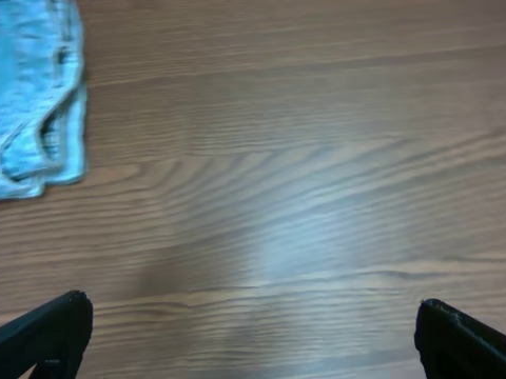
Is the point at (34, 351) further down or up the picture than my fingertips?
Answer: down
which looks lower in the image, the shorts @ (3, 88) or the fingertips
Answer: the fingertips
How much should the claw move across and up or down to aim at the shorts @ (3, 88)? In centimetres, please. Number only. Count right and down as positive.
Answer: (-23.0, -2.0)
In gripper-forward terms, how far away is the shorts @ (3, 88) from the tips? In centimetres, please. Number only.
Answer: 24.6
